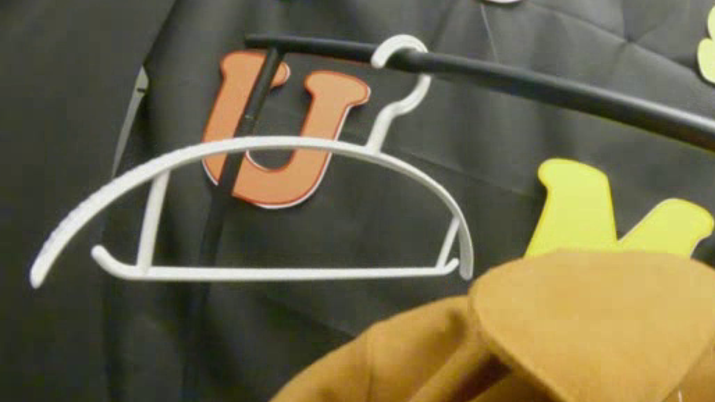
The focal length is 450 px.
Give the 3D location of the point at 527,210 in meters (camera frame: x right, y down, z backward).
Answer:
(0.264, 0.016, -0.648)

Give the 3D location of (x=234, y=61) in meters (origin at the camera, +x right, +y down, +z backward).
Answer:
(-0.252, -0.297, -0.792)

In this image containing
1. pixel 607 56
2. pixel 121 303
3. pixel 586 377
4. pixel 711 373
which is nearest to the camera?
pixel 586 377

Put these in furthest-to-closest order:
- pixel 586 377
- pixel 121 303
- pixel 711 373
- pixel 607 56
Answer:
pixel 121 303 → pixel 607 56 → pixel 711 373 → pixel 586 377

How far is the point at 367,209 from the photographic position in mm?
712

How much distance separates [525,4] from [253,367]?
899 mm

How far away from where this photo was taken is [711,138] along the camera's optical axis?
0.468 feet

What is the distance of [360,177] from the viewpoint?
0.718 m

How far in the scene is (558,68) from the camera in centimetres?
65.3

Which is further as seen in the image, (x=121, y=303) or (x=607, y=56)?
(x=121, y=303)

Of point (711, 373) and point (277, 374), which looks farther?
point (277, 374)

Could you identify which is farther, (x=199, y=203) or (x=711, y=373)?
(x=199, y=203)

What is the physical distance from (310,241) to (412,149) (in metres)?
0.240

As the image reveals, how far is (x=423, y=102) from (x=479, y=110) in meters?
0.094

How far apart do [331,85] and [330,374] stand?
0.660 m

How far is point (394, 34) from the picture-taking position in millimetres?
750

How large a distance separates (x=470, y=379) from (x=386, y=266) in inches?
23.22

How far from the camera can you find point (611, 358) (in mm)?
90

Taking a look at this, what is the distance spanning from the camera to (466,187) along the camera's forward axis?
68.1 centimetres

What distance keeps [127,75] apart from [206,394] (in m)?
0.711

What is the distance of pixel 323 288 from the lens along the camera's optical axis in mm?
708

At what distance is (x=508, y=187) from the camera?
659 mm

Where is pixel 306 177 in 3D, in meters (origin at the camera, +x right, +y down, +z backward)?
(-0.087, -0.045, -0.740)
